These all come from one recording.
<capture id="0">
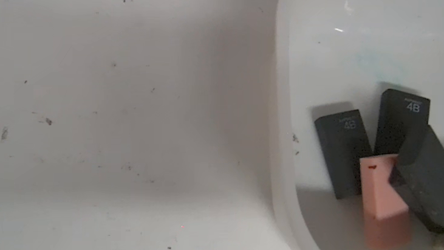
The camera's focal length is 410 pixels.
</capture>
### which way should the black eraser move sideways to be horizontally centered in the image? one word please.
left

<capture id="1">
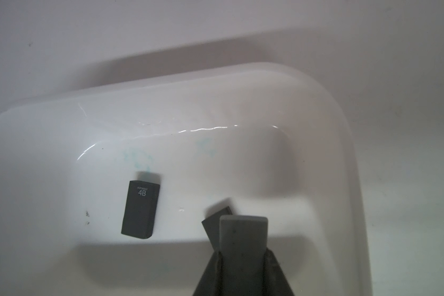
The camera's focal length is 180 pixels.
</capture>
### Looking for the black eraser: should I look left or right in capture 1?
left

